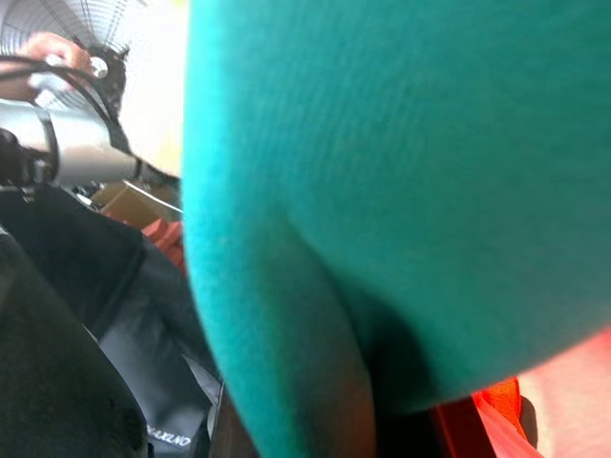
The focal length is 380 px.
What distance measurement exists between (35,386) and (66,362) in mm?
13

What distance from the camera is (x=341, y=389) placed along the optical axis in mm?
58

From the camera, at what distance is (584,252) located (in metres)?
0.054

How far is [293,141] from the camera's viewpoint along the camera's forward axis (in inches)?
2.01

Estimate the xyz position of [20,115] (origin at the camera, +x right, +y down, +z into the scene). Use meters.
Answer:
(-0.214, -0.086, 0.284)

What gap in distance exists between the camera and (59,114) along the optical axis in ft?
1.014

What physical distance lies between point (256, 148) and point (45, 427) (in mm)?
147

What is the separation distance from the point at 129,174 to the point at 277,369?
34.9 cm

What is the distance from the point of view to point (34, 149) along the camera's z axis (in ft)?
0.940

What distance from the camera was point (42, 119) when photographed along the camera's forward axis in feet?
0.963

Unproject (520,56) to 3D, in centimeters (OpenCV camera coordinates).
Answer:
(2.8, -2.2, 4.8)

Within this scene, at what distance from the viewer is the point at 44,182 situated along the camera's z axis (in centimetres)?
30.0

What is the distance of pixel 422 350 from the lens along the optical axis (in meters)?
0.062

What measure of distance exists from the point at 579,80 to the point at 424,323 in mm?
40

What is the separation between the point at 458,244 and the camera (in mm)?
55

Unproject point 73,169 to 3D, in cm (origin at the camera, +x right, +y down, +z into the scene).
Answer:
(-19.0, -5.0, 31.3)

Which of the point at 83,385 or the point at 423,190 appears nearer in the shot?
the point at 423,190

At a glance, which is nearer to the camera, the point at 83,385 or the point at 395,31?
the point at 395,31

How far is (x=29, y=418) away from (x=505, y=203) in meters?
0.165

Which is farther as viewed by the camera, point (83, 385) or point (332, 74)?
point (83, 385)
